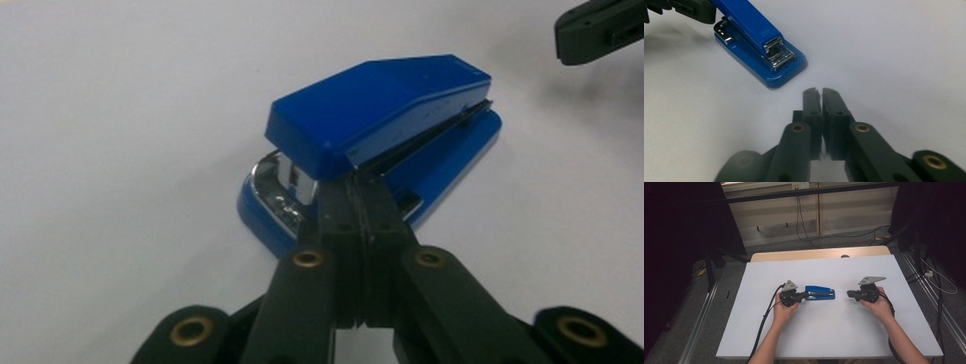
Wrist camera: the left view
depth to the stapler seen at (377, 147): 9.4 cm
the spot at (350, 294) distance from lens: 7.4 cm
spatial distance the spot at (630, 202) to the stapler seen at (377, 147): 15.2 cm
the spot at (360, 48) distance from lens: 23.1 cm
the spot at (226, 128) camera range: 16.6 cm
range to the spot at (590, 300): 13.3 cm
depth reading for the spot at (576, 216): 16.0 cm
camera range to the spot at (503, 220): 15.2 cm
